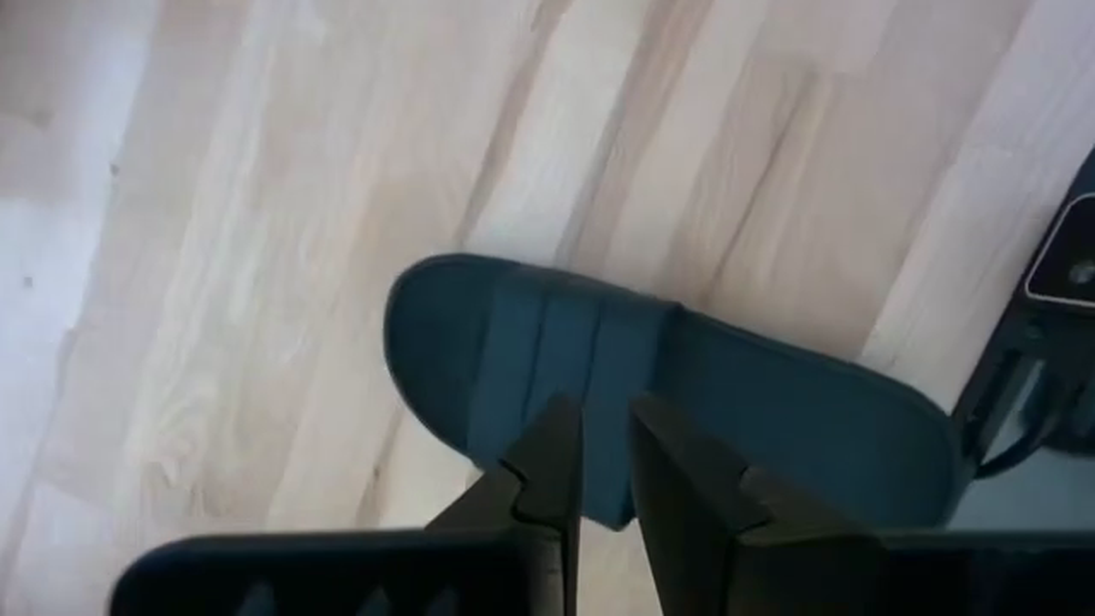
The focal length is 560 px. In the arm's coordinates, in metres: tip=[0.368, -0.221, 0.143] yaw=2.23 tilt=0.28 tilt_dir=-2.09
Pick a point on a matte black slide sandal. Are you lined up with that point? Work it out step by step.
Matte black slide sandal: at (510, 332)
Spot straight below the gripper: (609, 345)
Error right in the picture ≈ -0.038 m
Error up in the picture ≈ 0.003 m
Picture right, in the arm's axes = (cos(yaw), sin(yaw)) = (cos(2.23), sin(2.23)) = (-0.612, 0.790)
Picture up, in the arm's axes = (-sin(yaw), cos(yaw)) = (-0.790, -0.612)
Move = error right · picture right + error up · picture up = -0.038 · (-0.612, 0.790) + 0.003 · (-0.790, -0.612) = (0.021, -0.032) m
New position = tip + move = (0.368, -0.221) + (0.021, -0.032) = (0.389, -0.253) m
Length of the move = √(0.021² + (-0.032)²) = 0.038 m
Lined up (within 0.02 m)? 0.038 ≥ 0.02, so no
